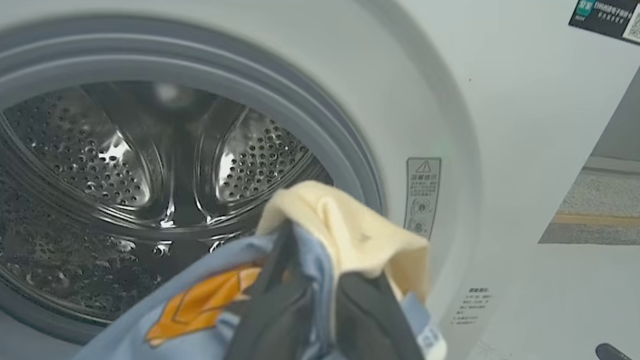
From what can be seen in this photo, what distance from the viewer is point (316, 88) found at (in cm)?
24.9

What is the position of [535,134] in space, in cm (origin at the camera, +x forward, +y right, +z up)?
(28.4, 13.9, 2.9)

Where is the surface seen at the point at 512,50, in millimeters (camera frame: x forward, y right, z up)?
(245, 108, 73)

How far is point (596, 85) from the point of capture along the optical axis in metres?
0.272

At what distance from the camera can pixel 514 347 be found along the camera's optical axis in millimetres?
1018

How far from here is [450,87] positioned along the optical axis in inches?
9.94

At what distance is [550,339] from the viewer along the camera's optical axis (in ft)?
3.499

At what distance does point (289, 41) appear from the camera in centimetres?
22.9

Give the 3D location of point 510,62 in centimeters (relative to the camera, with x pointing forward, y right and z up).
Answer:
(24.9, 10.8, 6.7)

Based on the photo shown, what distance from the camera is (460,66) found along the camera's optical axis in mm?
245

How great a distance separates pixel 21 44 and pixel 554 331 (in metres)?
1.225

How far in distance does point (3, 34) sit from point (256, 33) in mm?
113

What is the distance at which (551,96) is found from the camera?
27.0 centimetres

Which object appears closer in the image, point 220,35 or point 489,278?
point 220,35

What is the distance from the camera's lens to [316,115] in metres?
0.260

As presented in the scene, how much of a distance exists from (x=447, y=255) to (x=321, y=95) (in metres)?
0.168

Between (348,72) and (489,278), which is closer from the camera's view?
(348,72)

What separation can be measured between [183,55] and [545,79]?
0.207 m

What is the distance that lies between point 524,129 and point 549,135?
0.072 ft

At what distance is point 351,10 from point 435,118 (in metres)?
0.086
